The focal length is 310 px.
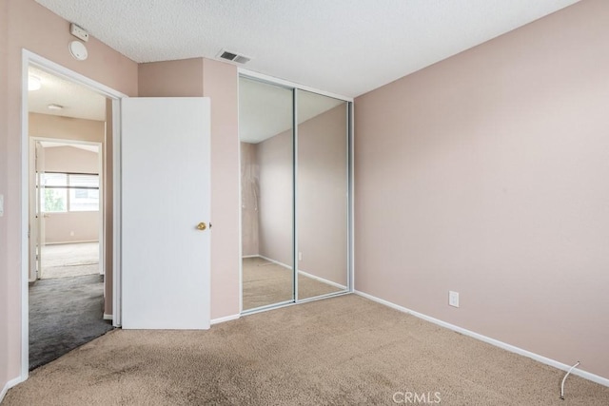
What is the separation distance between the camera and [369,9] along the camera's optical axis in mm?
2100

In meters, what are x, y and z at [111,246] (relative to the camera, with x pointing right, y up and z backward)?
(-1.82, -0.41, -2.91)

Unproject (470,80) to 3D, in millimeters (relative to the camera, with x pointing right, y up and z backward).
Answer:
(1410, 1043, -2615)

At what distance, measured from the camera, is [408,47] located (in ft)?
8.55

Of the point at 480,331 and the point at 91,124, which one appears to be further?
the point at 91,124

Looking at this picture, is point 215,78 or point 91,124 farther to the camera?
point 91,124

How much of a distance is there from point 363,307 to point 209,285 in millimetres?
1653

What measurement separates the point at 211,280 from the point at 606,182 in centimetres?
305

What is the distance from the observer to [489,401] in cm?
178

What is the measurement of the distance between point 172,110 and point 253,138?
84 cm

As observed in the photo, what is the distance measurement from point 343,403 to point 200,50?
114 inches

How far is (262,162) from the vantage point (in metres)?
3.37

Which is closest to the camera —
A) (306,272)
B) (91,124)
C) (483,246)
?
(483,246)

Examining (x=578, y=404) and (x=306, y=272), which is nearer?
(x=578, y=404)

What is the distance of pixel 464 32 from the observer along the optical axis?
7.79ft

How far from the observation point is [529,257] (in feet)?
7.46

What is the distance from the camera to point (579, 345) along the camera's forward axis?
2043 millimetres

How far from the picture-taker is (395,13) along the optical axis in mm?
2145

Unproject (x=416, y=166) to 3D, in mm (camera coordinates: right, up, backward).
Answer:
(1123, 363, -3092)

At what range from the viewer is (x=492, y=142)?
2.47 m

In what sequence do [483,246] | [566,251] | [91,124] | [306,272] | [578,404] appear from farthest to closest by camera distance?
[91,124] > [306,272] > [483,246] > [566,251] > [578,404]

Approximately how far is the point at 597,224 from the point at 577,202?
176 mm

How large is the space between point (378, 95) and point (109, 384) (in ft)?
11.6
